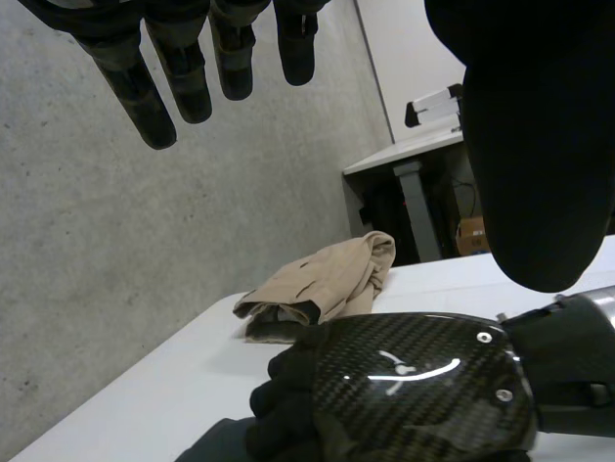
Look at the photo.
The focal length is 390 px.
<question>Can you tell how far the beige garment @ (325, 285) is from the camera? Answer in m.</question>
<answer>0.541 m</answer>
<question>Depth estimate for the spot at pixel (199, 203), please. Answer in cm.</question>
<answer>92.7 cm</answer>
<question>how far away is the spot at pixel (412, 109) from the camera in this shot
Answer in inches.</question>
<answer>73.1 in</answer>
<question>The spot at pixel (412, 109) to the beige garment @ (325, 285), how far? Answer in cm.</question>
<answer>155.2 cm</answer>
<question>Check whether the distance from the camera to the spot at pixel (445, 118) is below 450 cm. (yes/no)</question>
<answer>yes</answer>
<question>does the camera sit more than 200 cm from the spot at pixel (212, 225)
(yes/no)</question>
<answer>no</answer>
